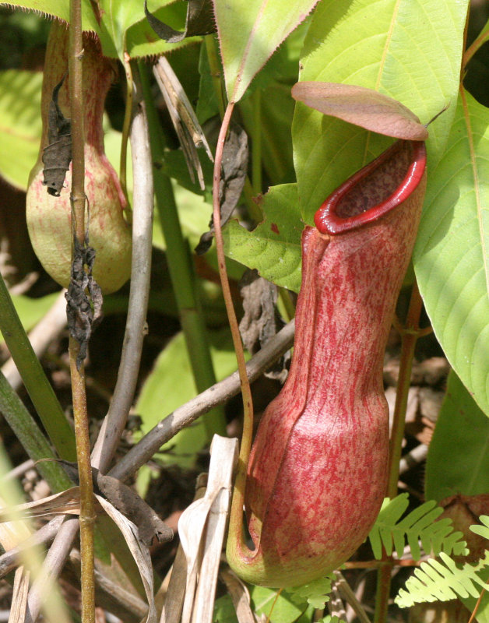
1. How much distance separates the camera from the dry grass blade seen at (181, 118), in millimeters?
Depth: 279 mm.
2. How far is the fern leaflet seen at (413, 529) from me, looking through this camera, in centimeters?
Around 26.6 cm.
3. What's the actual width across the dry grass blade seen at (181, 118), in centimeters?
0.7 cm, roughly.
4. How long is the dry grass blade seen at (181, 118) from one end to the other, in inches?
Probably 1.7 in.
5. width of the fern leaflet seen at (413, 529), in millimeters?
Probably around 19 mm.
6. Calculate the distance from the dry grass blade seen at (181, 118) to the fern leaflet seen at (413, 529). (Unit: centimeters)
That's roughly 14.1 cm.
